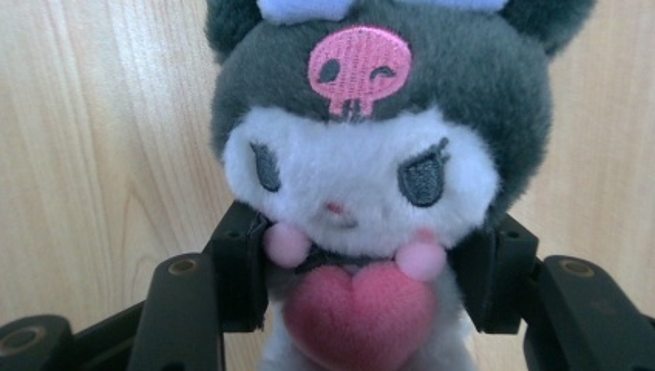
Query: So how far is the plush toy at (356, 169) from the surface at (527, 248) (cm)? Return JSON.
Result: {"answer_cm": 4.0}
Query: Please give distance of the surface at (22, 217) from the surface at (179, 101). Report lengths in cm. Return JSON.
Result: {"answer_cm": 8.6}
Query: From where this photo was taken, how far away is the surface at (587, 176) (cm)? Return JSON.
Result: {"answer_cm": 13.1}
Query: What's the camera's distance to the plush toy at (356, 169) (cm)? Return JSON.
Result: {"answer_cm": 6.5}
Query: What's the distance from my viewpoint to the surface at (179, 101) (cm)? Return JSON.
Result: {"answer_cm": 13.2}
